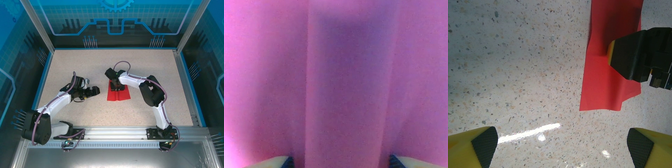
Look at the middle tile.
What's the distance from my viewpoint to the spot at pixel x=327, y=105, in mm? about 71mm
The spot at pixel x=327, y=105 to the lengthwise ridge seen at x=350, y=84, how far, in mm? about 10mm
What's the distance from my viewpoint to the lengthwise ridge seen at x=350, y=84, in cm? about 6.8cm
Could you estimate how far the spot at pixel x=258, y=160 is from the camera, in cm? about 9.1cm
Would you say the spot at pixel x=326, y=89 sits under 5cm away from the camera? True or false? false
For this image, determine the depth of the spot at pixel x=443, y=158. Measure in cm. about 9.0cm
